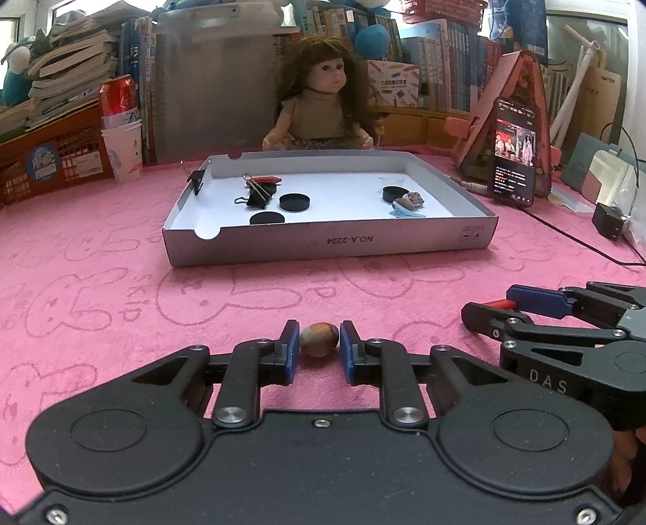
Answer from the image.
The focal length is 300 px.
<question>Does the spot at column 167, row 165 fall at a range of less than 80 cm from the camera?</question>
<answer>yes</answer>
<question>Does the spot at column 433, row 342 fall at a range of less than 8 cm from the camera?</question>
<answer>no</answer>
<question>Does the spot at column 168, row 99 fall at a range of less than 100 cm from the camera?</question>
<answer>yes</answer>
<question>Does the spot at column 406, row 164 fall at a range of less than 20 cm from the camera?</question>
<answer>no</answer>
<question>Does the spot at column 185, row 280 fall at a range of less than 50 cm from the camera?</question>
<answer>yes</answer>
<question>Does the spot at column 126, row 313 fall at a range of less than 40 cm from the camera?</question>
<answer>yes</answer>
